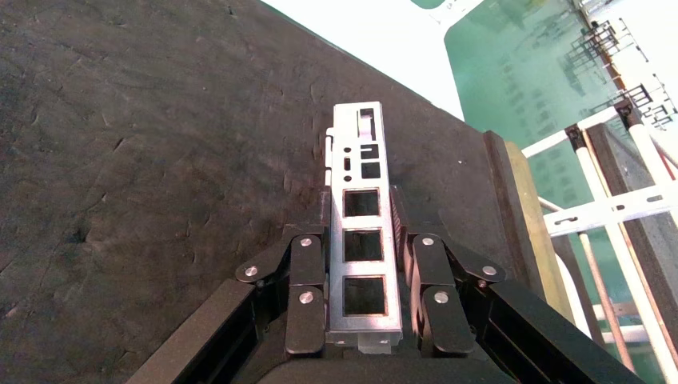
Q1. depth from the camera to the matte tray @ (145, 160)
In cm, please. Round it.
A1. about 14 cm

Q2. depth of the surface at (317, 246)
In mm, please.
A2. about 119 mm

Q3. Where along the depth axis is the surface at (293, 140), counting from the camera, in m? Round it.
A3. about 0.19 m

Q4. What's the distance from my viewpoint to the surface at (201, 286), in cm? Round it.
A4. about 13 cm

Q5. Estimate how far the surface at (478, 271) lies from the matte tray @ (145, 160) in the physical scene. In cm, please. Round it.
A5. about 13 cm

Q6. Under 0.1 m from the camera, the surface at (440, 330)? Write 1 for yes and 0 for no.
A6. 1

